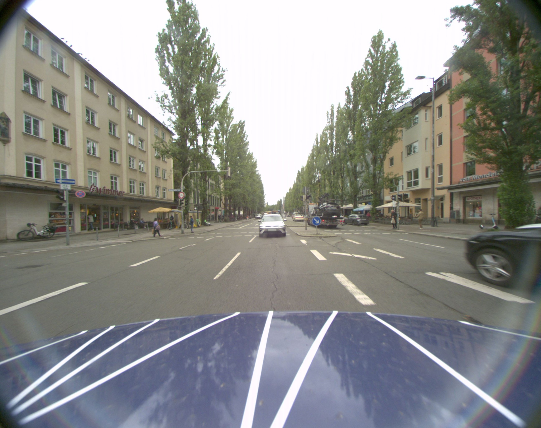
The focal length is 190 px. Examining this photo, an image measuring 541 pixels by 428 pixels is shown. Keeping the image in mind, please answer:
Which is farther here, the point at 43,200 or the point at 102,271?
the point at 43,200

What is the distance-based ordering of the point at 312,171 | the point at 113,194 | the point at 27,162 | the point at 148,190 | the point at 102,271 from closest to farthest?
the point at 102,271, the point at 27,162, the point at 113,194, the point at 148,190, the point at 312,171

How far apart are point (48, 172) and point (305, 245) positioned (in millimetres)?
20257

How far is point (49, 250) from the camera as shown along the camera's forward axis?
33.4ft

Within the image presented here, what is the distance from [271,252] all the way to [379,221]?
1051 inches

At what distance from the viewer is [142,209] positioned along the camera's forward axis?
82.1 feet

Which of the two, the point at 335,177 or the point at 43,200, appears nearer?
the point at 43,200

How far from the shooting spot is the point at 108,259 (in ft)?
25.6

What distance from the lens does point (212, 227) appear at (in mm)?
26584

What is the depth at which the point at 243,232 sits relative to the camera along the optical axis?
690 inches

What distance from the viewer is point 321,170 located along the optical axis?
5659 centimetres

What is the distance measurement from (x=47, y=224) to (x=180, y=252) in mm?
14062

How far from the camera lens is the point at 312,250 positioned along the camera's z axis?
8.31 meters

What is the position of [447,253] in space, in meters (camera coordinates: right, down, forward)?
(6.84, 1.44, 7.38)

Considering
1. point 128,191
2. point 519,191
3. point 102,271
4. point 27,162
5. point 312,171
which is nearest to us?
point 102,271

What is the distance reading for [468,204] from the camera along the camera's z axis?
2102cm

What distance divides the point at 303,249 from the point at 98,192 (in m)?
19.9

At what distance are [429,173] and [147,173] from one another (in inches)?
1508

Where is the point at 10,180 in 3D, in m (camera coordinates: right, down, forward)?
(-17.23, -2.37, 12.56)

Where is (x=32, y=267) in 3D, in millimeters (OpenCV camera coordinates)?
(-8441, 1815, 6692)

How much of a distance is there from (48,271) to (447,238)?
1840 centimetres

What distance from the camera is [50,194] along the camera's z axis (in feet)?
44.8

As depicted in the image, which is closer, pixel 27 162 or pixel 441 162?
pixel 27 162
